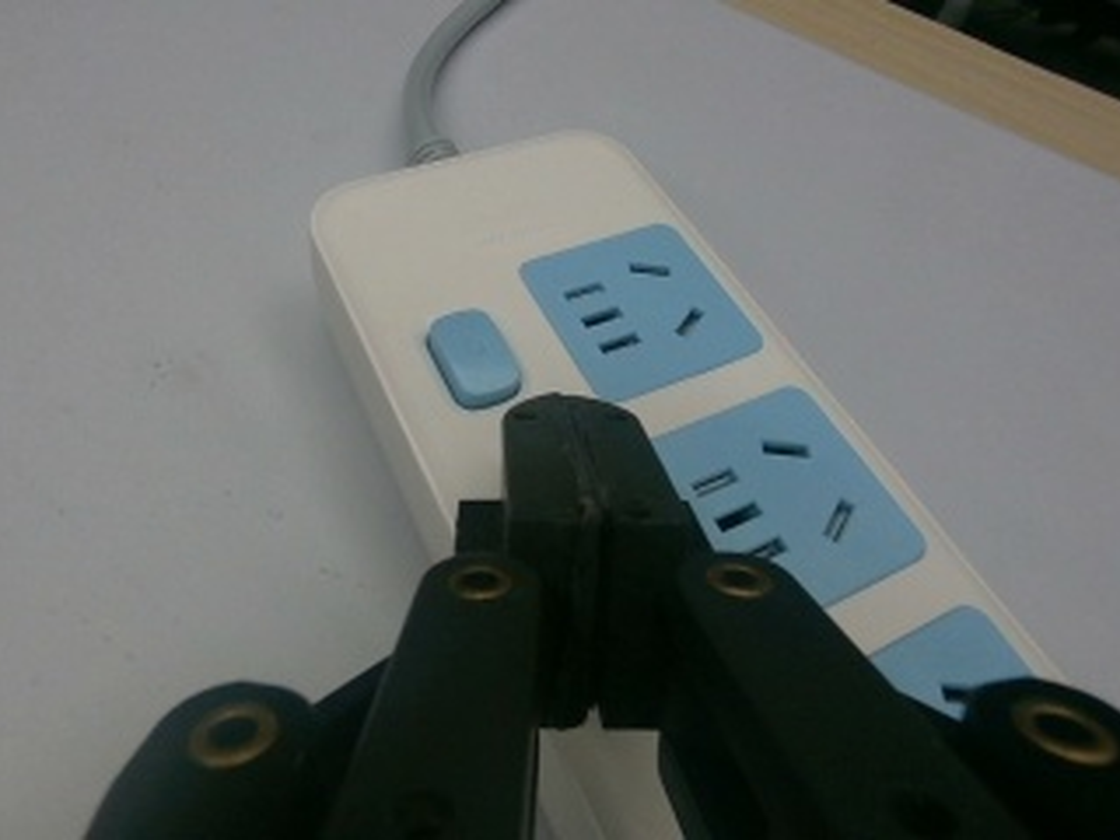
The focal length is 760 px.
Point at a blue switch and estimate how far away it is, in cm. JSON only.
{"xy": [467, 344], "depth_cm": 12.5}
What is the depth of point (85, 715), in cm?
11.8
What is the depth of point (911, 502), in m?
0.117
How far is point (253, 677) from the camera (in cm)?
12.3
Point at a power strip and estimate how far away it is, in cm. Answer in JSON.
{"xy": [519, 274], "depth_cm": 13.7}
